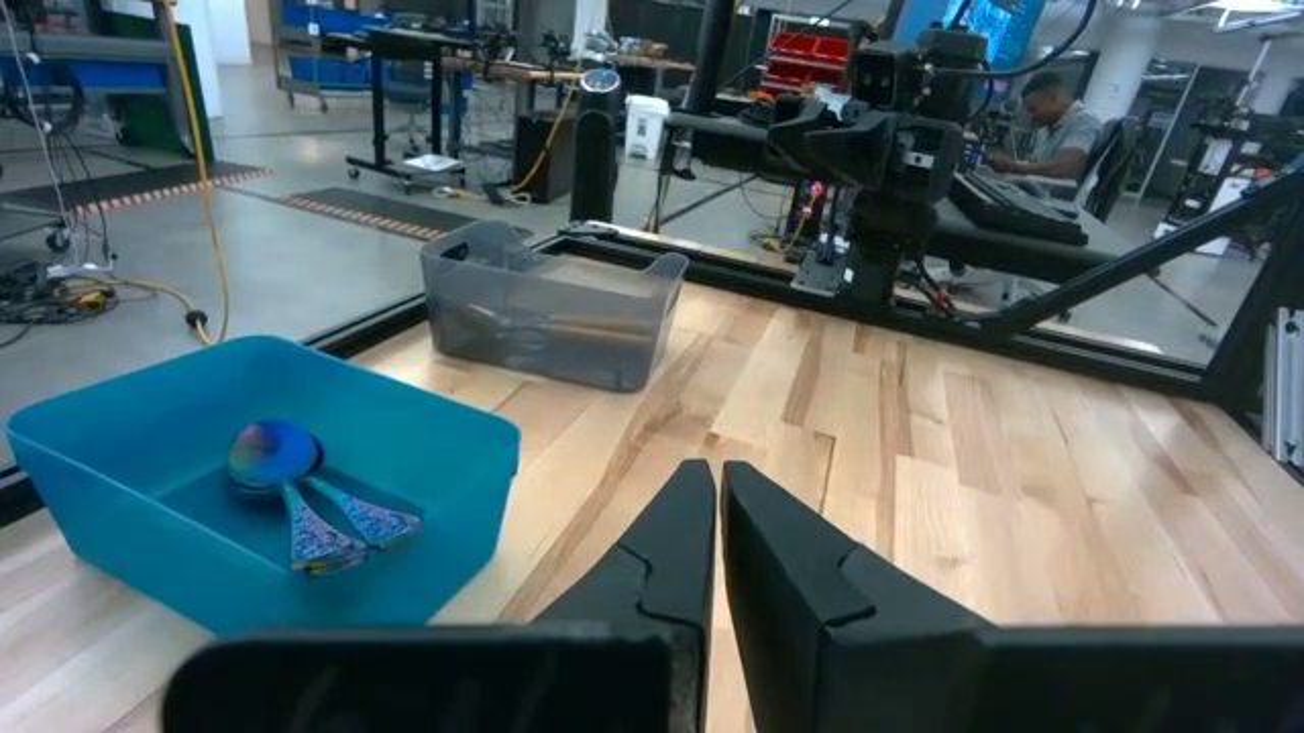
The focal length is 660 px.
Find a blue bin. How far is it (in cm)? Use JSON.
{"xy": [119, 444], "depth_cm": 31.2}
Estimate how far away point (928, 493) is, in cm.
44.0
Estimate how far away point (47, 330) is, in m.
2.170
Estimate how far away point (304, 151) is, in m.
4.863
